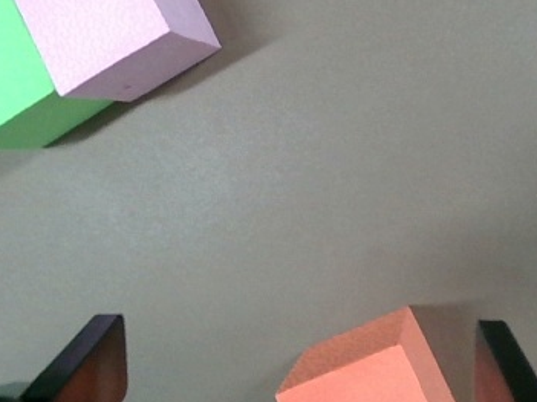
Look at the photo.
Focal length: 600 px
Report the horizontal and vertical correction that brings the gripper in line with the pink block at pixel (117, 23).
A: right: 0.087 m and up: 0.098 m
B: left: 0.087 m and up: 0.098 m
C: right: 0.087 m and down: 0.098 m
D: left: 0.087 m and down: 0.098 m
B

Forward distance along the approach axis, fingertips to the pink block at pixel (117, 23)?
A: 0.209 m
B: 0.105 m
B

